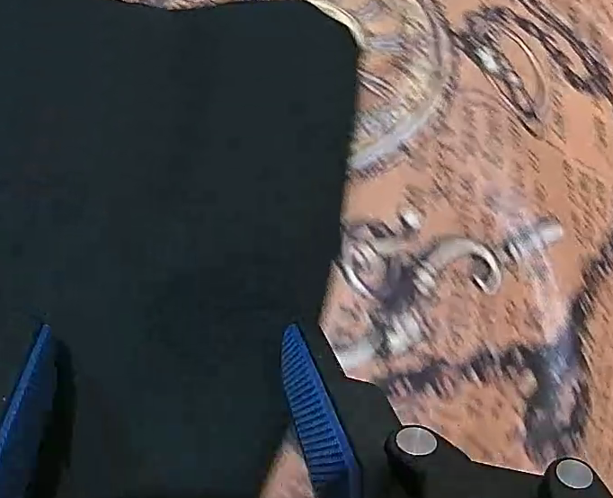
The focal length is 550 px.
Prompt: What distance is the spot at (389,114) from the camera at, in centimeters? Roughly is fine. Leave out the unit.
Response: 18

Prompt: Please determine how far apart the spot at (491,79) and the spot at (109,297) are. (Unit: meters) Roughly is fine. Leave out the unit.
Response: 0.16

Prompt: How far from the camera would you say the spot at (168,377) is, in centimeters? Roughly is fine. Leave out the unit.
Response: 12

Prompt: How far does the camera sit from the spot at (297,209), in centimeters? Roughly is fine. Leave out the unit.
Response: 15

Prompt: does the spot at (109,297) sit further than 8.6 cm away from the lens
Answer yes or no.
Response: Yes.

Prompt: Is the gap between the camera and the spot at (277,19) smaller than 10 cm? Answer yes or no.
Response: No.

